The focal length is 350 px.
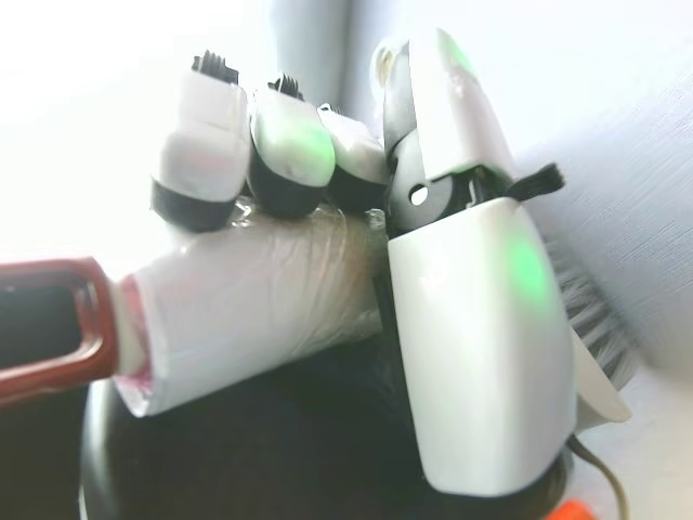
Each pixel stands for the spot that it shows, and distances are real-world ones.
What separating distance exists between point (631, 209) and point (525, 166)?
66mm

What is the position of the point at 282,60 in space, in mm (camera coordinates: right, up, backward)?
(-59, 194, -300)

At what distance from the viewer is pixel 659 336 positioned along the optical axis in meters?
0.165

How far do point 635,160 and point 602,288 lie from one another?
0.069m

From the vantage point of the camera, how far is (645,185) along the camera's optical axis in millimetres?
156

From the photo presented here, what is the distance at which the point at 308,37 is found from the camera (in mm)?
293

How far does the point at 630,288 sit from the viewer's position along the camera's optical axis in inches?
6.80

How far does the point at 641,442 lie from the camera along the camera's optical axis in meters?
0.186

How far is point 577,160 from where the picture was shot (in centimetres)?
18.3

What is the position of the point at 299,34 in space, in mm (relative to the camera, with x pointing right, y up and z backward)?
(-42, 210, -288)

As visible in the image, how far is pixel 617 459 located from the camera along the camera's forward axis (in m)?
0.203

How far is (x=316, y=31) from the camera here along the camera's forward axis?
0.292 metres

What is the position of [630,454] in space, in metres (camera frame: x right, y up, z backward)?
(0.168, -0.104, -0.194)

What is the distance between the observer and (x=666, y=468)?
0.177 metres

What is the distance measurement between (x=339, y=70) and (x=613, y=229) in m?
0.275
